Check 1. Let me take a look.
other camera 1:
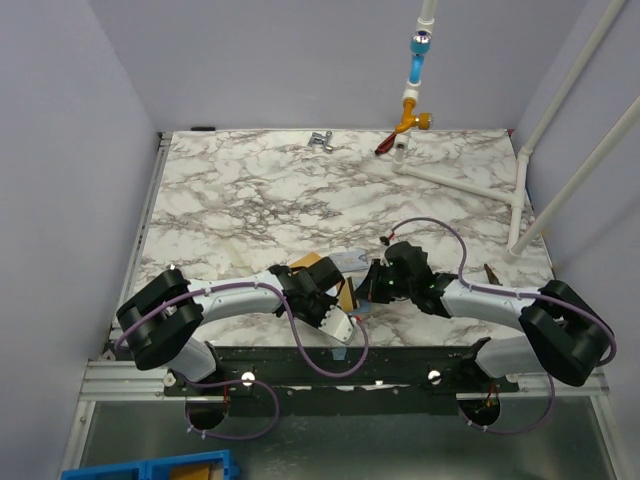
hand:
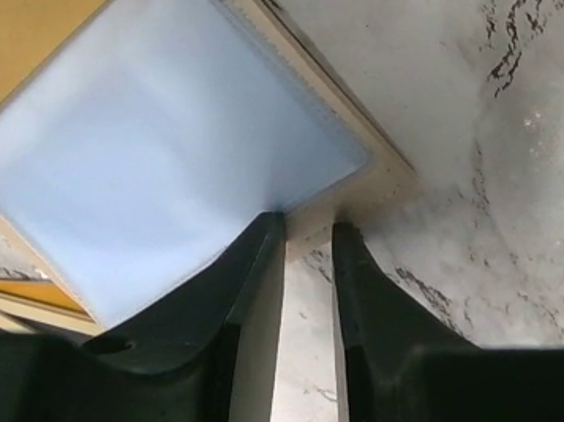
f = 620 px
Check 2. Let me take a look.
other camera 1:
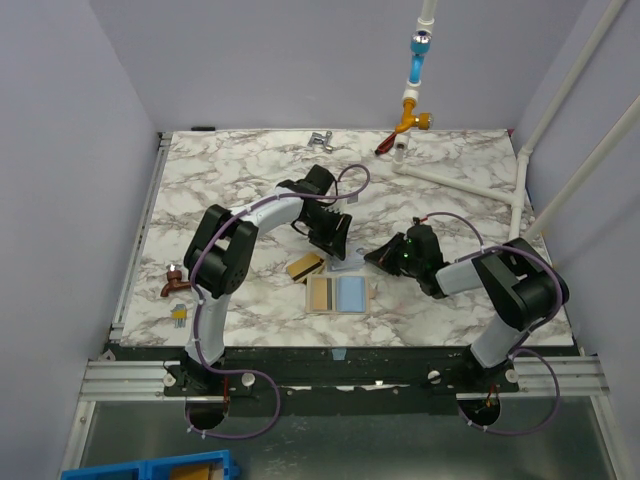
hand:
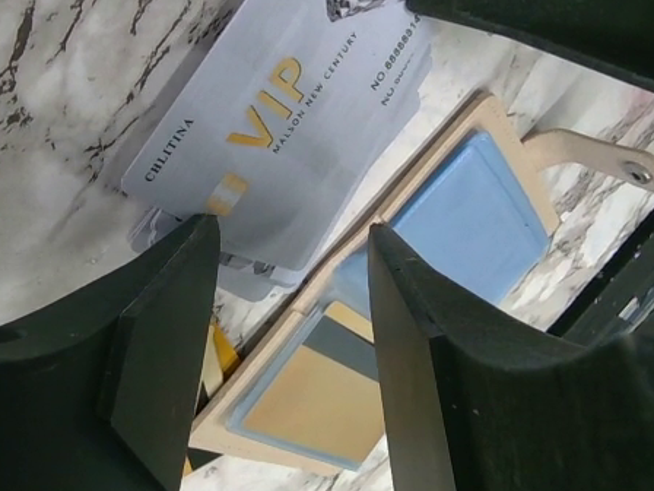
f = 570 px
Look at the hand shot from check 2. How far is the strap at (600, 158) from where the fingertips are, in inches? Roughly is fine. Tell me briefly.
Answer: The separation between the fingertips and the strap at (600, 158) measures 5 inches.
